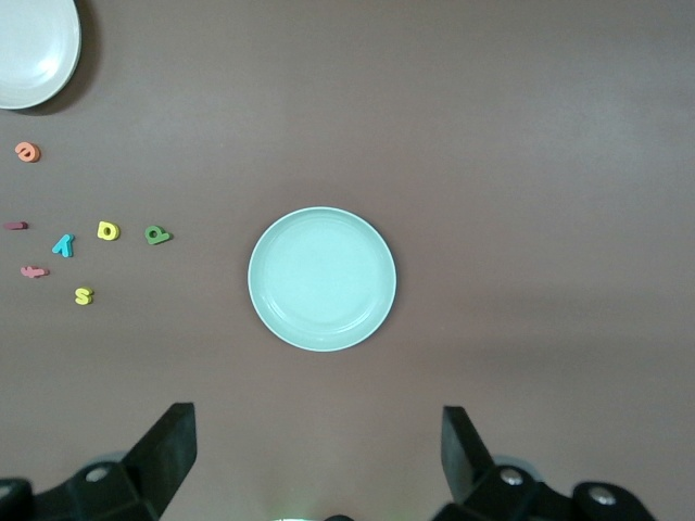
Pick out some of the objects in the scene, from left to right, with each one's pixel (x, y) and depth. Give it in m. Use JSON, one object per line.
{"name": "white plate", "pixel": [40, 39], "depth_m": 0.539}
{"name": "blue letter", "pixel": [63, 246], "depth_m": 0.587}
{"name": "yellow letter", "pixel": [84, 295], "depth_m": 0.599}
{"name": "yellow letter", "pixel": [108, 231], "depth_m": 0.589}
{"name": "turquoise plate", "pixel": [321, 279], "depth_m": 0.585}

